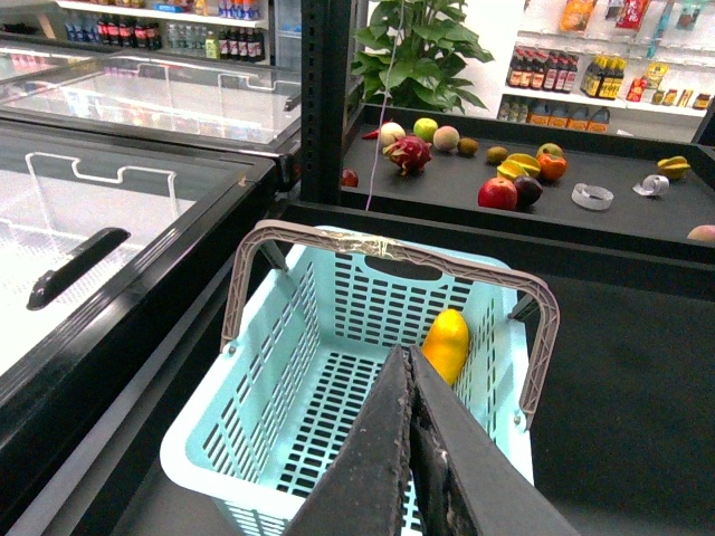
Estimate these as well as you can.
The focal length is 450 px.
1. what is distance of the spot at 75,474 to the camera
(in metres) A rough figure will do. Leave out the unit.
0.44
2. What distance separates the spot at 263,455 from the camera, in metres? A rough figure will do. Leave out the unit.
0.51
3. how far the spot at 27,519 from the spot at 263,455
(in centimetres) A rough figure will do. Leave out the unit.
22
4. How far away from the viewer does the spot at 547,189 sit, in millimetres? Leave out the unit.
1295
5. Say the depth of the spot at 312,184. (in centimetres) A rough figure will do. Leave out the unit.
94
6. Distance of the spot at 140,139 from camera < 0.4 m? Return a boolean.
False
